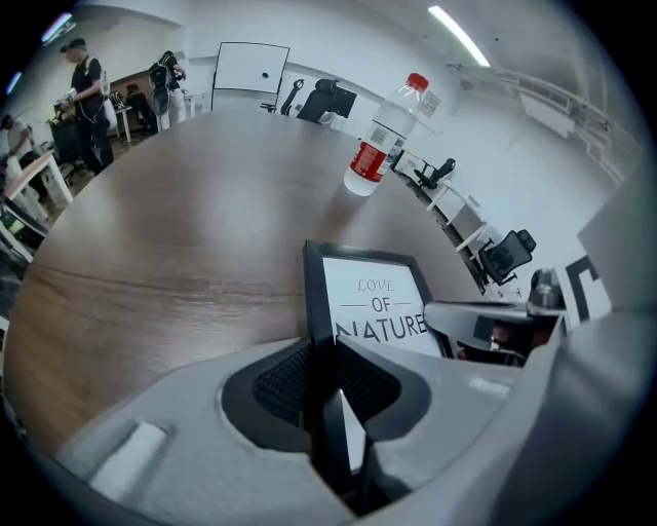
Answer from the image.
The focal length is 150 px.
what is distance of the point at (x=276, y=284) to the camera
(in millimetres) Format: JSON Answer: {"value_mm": 129}
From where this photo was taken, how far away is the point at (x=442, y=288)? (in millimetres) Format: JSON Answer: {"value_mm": 209}
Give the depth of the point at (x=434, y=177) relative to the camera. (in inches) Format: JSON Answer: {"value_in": 107.7}
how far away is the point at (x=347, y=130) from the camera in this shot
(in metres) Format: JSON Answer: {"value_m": 2.871}
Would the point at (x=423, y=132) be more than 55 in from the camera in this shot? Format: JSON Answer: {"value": true}
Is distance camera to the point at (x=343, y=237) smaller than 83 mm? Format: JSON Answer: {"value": false}
